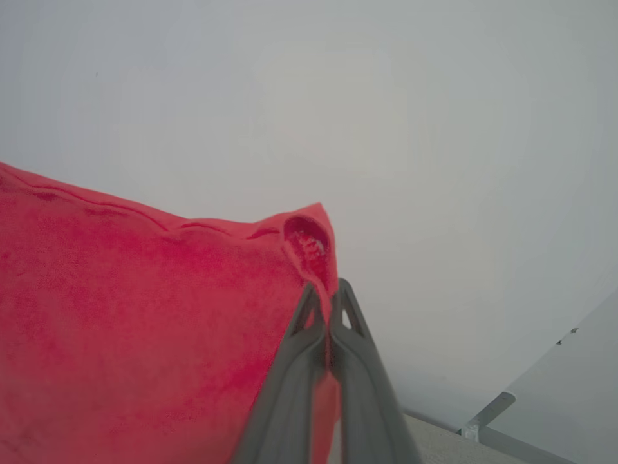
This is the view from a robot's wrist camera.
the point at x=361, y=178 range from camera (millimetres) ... 411
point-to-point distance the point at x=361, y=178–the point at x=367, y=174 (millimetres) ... 10
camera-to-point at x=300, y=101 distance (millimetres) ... 376
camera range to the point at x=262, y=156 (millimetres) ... 435
